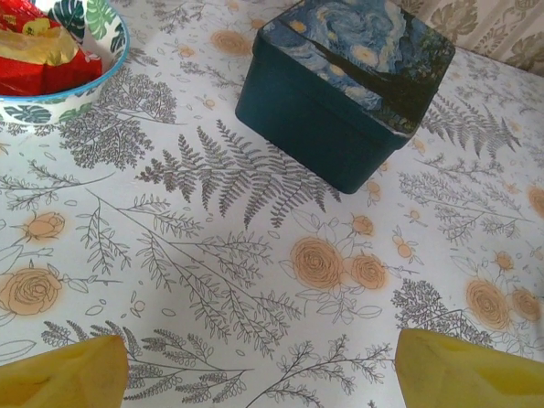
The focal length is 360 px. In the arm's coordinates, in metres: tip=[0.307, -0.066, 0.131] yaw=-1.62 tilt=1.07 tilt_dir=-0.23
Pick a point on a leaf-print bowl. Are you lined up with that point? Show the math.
Leaf-print bowl: at (91, 20)
Going straight down, the gripper lands at: (193, 404)
Error right in the picture: about -0.100 m
Error up in the picture: about 0.232 m
Picture right, in the arm's axes = (cos(yaw), sin(yaw)) = (cos(-1.62), sin(-1.62)) = (-0.049, -0.999)
Picture up, in the arm's axes = (-sin(yaw), cos(yaw)) = (0.999, -0.049)
Move = error right * picture right + error up * picture up = -0.100 * (-0.049, -0.999) + 0.232 * (0.999, -0.049) = (0.237, 0.089) m
Target = tip + move = (0.307, -0.066) + (0.237, 0.089) = (0.544, 0.023) m
Length of the move = sqrt(0.237^2 + 0.089^2) = 0.253 m
Lined up (within 0.02 m)? 0.253 >= 0.02, so no
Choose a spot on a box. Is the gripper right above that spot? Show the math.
Box: at (346, 73)
Going straight down, the gripper lands at: (193, 404)
Error right in the picture: about 0.077 m
Error up in the picture: about 0.198 m
Picture right, in the arm's axes = (cos(yaw), sin(yaw)) = (cos(-1.62), sin(-1.62)) = (-0.049, -0.999)
Picture up, in the arm's axes = (-sin(yaw), cos(yaw)) = (0.999, -0.049)
Move = error right * picture right + error up * picture up = 0.077 * (-0.049, -0.999) + 0.198 * (0.999, -0.049) = (0.194, -0.087) m
Target = tip + move = (0.307, -0.066) + (0.194, -0.087) = (0.501, -0.153) m
Length of the move = sqrt(0.194^2 + (-0.087)^2) = 0.213 m
Lined up (within 0.02 m)? 0.213 >= 0.02, so no
